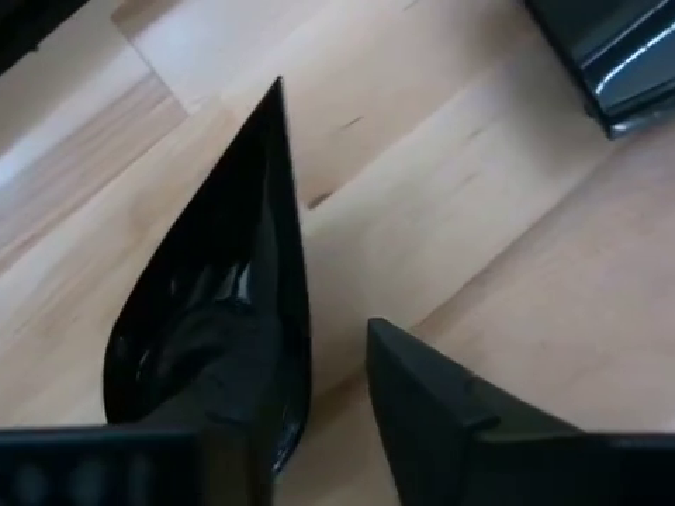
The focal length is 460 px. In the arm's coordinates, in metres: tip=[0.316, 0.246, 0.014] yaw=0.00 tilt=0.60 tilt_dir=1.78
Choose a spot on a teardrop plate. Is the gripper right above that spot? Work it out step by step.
Teardrop plate: pixel (221, 316)
Spot straight below the gripper: (328, 336)
Error right in the image ≈ -0.023 m
Error up in the image ≈ 0.004 m
Image right, in the arm's axes = (cos(yaw), sin(yaw)) = (cos(0.00), sin(0.00)) = (1.000, 0.000)
Image up, in the arm's axes = (-sin(yaw), cos(yaw)) = (0.000, 1.000)
Move = error right × image right + error up × image up = -0.023 × (1.000, 0.000) + 0.004 × (0.000, 1.000) = (-0.023, 0.004) m
New position = tip + move = (0.316, 0.246) + (-0.023, 0.004) = (0.293, 0.250) m
Length of the move = √((-0.023)² + 0.004²) = 0.023 m
Lined up (within 0.02 m)? 0.023 ≥ 0.02, so no
